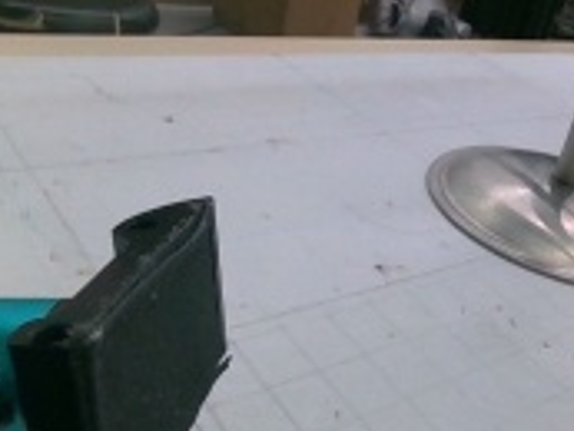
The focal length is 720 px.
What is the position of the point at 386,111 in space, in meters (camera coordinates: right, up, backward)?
(0.066, 0.068, -0.465)

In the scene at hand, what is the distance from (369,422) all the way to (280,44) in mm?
370

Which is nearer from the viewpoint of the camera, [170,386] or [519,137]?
[170,386]

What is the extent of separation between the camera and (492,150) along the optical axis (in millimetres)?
420

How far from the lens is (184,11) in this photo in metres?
2.707

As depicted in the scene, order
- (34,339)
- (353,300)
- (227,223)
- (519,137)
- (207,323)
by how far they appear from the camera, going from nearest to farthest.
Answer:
(34,339) < (207,323) < (353,300) < (227,223) < (519,137)

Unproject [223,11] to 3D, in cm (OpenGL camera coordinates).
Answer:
(-21.4, 73.2, -264.6)

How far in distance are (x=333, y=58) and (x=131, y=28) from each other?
761mm

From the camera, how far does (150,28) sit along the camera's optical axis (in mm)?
1261

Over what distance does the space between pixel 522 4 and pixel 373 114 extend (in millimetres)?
1204

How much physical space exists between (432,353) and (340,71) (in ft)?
0.983

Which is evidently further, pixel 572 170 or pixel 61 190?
pixel 572 170

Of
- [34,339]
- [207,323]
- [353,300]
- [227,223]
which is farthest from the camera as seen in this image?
[227,223]

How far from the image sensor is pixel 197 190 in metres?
0.338

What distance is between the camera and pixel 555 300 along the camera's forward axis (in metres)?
0.301

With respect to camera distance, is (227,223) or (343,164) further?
(343,164)

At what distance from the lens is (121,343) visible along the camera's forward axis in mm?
73

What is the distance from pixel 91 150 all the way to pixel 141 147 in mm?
24

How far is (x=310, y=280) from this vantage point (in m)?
0.290

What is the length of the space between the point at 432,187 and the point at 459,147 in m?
0.072

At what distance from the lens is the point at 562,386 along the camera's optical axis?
0.253 m

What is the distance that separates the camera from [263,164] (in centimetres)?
37.1

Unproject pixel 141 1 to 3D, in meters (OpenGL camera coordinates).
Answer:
(-0.243, 0.368, -1.290)
